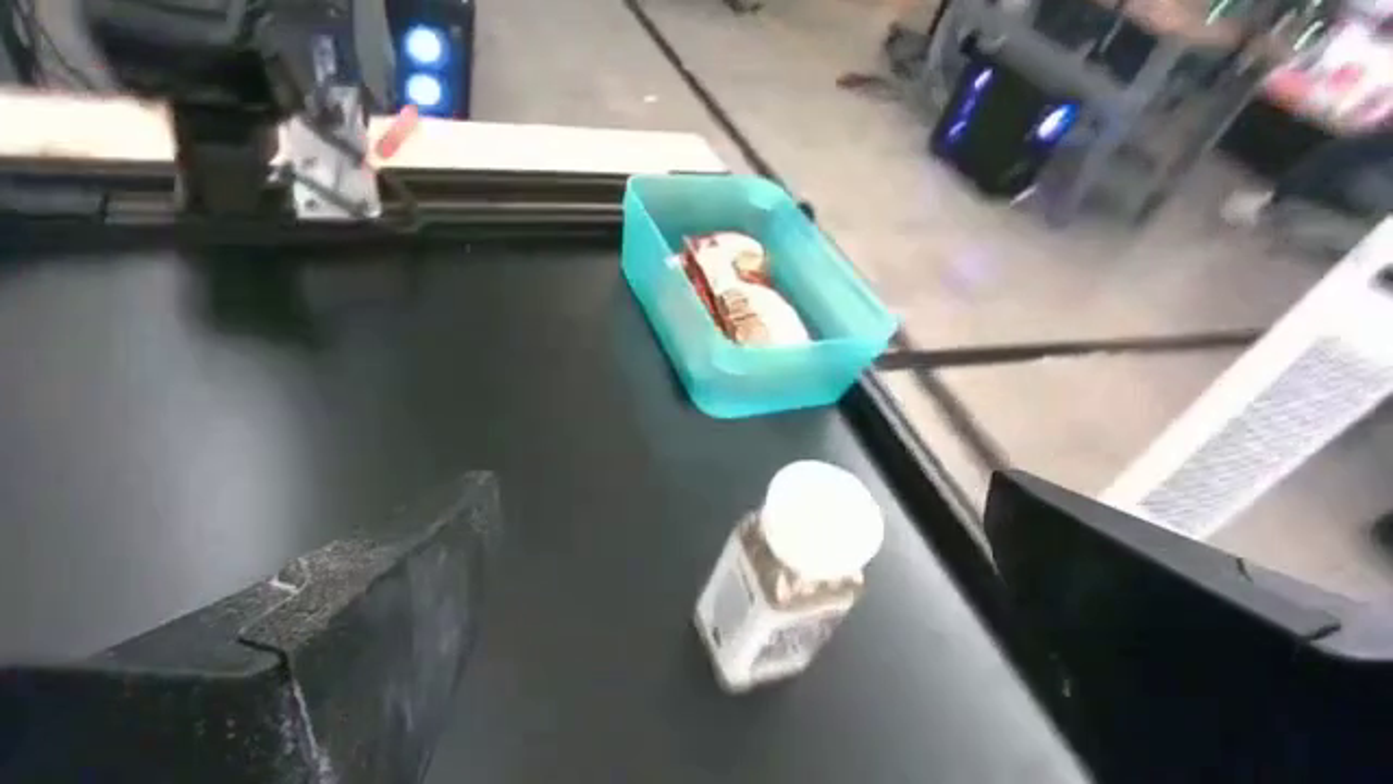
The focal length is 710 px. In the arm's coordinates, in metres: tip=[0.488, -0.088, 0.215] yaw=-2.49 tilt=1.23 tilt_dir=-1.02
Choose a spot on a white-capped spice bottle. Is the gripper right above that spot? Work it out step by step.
White-capped spice bottle: pixel (795, 578)
Spot straight below the gripper: below the picture
Offset right in the picture ≈ 0.060 m
Offset up in the picture ≈ 0.077 m
Picture right, in the arm's axes = (cos(yaw), sin(yaw)) = (cos(-2.49), sin(-2.49)) = (-0.795, -0.606)
Picture up, in the arm's axes = (-sin(yaw), cos(yaw)) = (0.606, -0.795)
Move = offset right × picture right + offset up × picture up = 0.060 × (-0.795, -0.606) + 0.077 × (0.606, -0.795) = (-0.001, -0.098) m
New position = tip + move = (0.488, -0.088) + (-0.001, -0.098) = (0.487, -0.186) m
Length of the move = √((-0.001)² + (-0.098)²) = 0.098 m
Lined up (within 0.02 m)? 0.098 ≥ 0.02, so no
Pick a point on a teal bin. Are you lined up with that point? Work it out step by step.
Teal bin: pixel (749, 295)
Spot straight below the gripper: below the picture
Offset right in the picture ≈ 0.076 m
Offset up in the picture ≈ 0.339 m
Picture right, in the arm's axes = (cos(yaw), sin(yaw)) = (cos(-2.49), sin(-2.49)) = (-0.795, -0.606)
Picture up, in the arm's axes = (-sin(yaw), cos(yaw)) = (0.606, -0.795)
Move = offset right × picture right + offset up × picture up = 0.076 × (-0.795, -0.606) + 0.339 × (0.606, -0.795) = (0.145, -0.316) m
New position = tip + move = (0.488, -0.088) + (0.145, -0.316) = (0.633, -0.404) m
Length of the move = √(0.145² + (-0.316)²) = 0.348 m
Lined up (within 0.02 m)? 0.348 ≥ 0.02, so no
